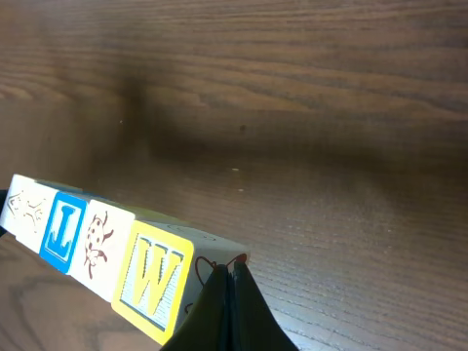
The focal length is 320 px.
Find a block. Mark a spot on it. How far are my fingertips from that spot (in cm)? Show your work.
Where the fingertips would meet: pixel (220, 290), depth ≈ 9.5 cm
Block: pixel (105, 228), depth ≈ 12.1 cm
Ahead = object depth − fingertip depth = 12.1 − 9.5 = 2.6 cm
Right of the fingertips ≈ -4.4 cm
Down from the fingertips ≈ -1.4 cm
Distance = √(ahead² + right² + down²) = √(2.6² + (-4.4)² + (-1.4)²) = 5.3 cm
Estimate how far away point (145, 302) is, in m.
0.102
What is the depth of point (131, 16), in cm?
35.0
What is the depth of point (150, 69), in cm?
31.9
